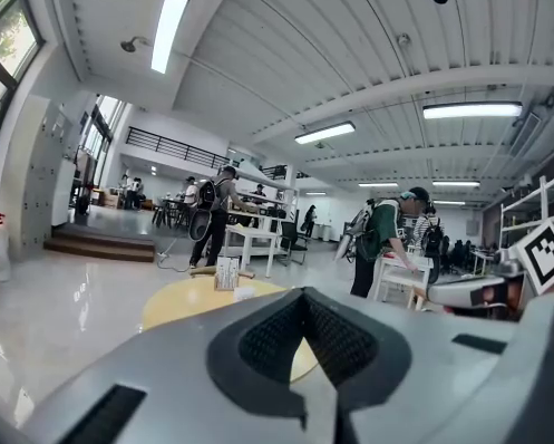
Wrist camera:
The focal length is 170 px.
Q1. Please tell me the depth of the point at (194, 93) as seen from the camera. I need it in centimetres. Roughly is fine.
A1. about 238 centimetres

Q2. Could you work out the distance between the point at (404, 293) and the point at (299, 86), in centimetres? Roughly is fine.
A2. about 390 centimetres

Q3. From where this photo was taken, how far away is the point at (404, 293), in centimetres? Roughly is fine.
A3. about 248 centimetres

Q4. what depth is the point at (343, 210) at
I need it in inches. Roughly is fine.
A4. about 216 inches

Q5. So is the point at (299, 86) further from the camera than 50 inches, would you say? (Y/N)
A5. Y

